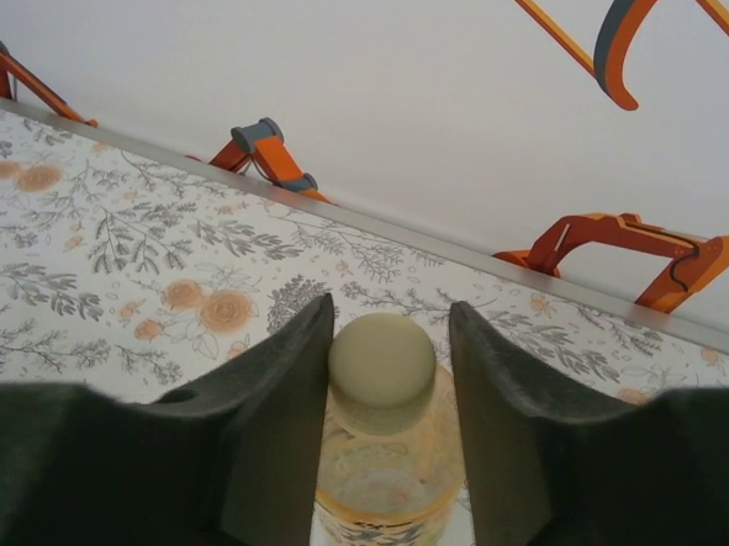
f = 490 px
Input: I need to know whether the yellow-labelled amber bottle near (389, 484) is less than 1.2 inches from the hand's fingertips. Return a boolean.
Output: false
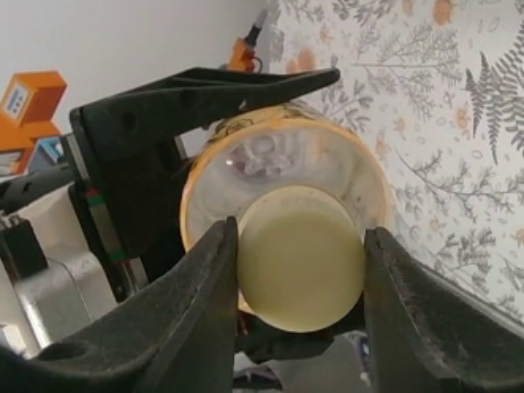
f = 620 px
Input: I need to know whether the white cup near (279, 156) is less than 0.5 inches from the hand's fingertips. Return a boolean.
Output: false
